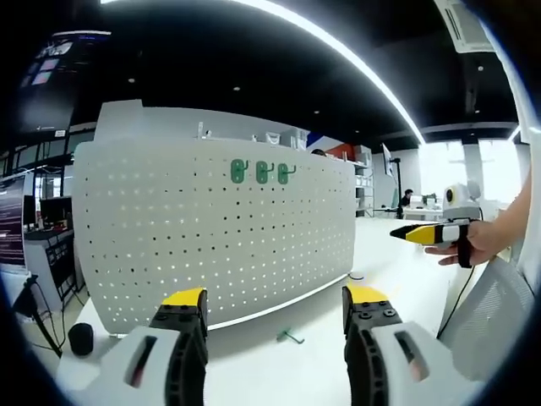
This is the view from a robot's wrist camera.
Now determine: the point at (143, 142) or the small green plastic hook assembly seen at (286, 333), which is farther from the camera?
The small green plastic hook assembly seen at (286, 333)
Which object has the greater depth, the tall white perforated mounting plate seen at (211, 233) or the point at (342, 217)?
The point at (342, 217)
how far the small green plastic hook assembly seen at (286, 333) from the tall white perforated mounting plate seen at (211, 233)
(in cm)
24.2 cm
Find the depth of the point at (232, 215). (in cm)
31.7 cm
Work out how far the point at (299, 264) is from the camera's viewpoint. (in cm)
41.1 cm
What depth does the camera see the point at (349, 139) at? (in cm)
420.4 cm
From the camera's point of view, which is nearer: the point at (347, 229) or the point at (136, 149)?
The point at (136, 149)
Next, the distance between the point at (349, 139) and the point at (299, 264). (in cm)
467.2 cm
